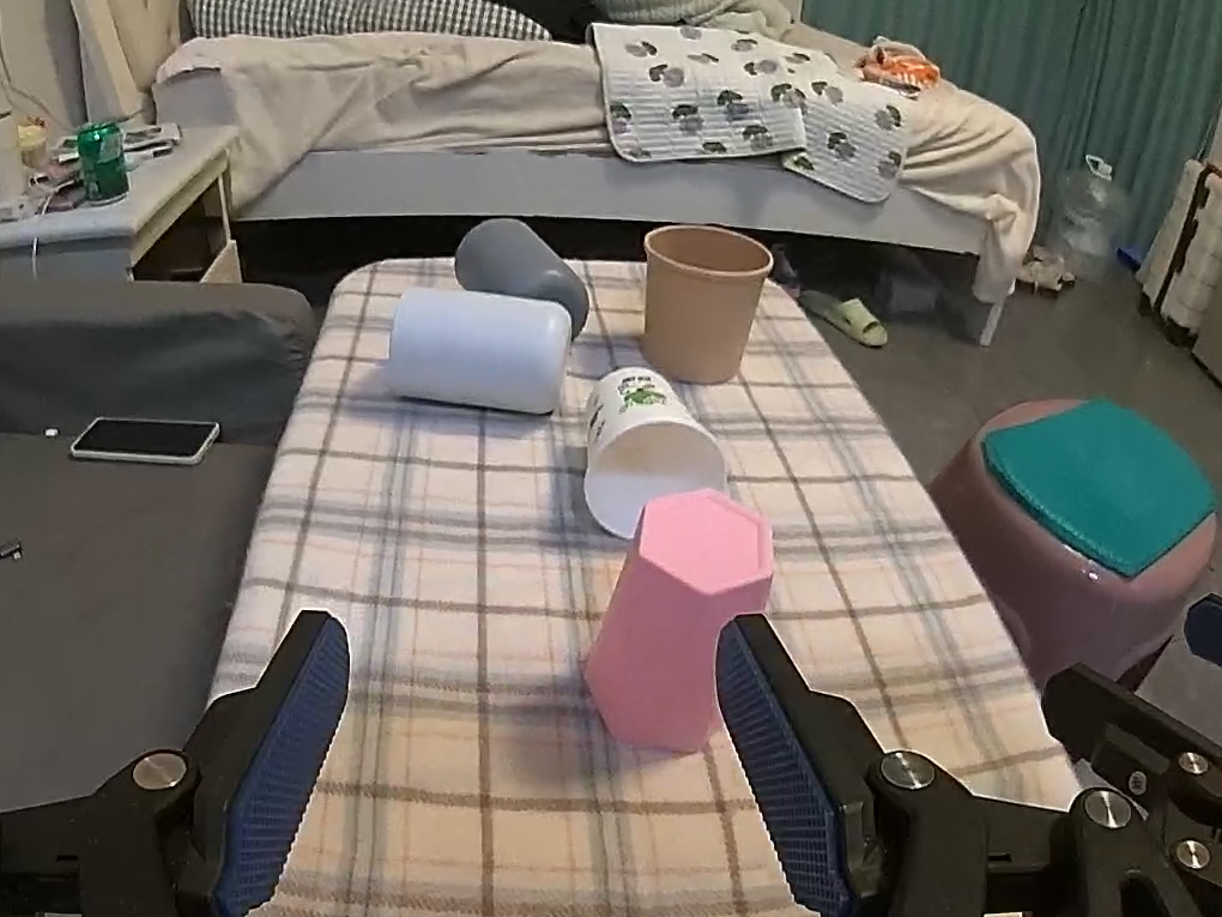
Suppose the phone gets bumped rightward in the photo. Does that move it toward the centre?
Yes

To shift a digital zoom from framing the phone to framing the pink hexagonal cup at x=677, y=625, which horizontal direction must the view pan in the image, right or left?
Right

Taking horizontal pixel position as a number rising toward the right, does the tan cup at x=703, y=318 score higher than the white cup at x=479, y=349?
Yes

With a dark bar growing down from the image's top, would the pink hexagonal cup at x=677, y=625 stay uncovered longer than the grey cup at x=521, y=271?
Yes

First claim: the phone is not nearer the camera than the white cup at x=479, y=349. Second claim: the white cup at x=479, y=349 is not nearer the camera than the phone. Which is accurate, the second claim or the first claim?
The first claim

